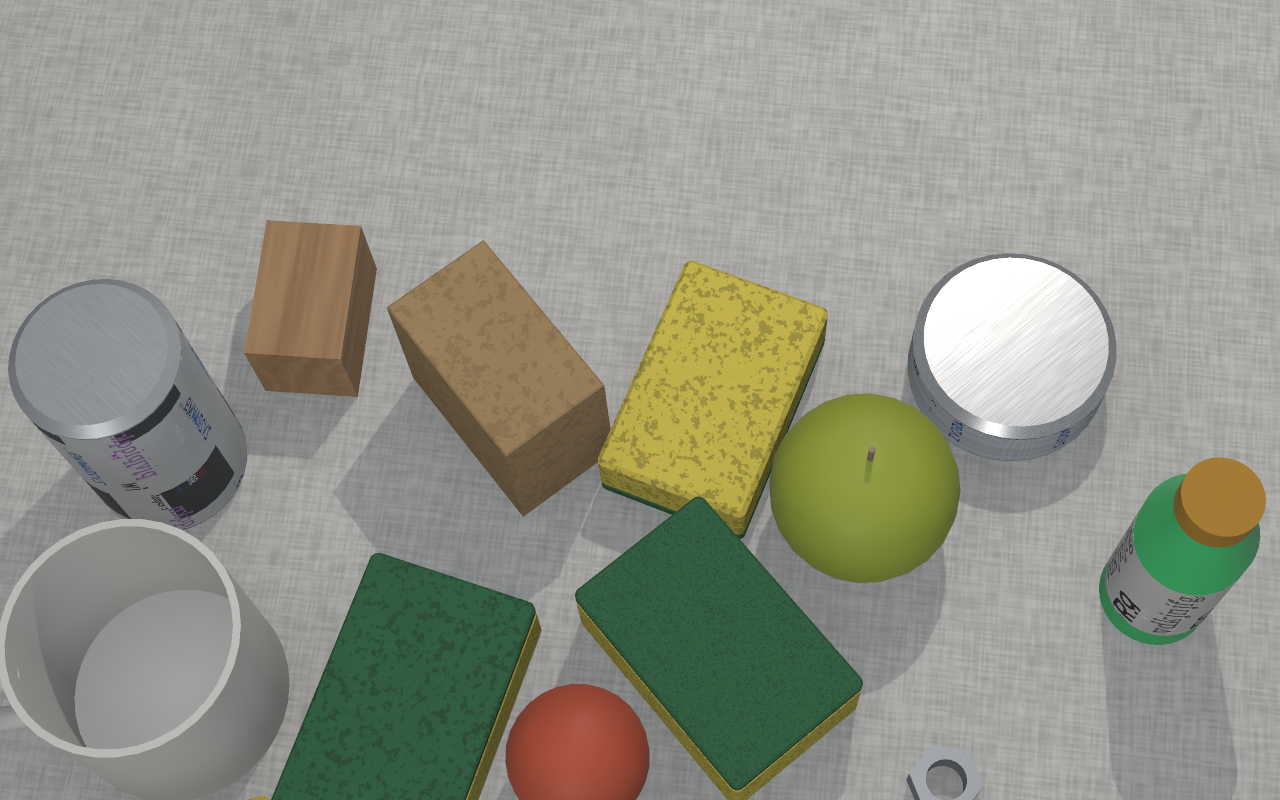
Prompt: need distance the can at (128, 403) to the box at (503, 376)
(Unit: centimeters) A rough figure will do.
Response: 15

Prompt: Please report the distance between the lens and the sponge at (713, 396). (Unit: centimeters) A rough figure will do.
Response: 83

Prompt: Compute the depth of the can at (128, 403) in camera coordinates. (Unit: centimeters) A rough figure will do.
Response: 74

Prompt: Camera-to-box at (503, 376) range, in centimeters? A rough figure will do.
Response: 79

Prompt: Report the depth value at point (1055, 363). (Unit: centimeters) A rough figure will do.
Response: 83

